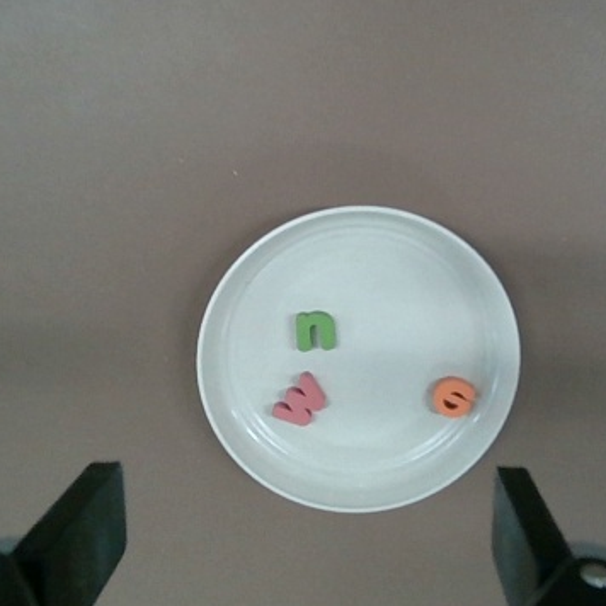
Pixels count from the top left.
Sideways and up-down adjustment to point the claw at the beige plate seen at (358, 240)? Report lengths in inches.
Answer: Translate 0.5 in to the right and 1.3 in up.
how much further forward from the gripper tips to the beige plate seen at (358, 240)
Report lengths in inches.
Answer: 9.8 in along the approach axis.
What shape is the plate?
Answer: The plate is round.
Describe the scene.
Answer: A pale plate sits on a plain brownish surface, with a few small colourful letters on it. Dark gripper fingers show at the bottom corners of the view.
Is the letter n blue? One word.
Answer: Green
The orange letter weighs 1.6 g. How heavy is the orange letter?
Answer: The orange letter weighs 1.6 g.
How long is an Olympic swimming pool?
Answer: 50 metres
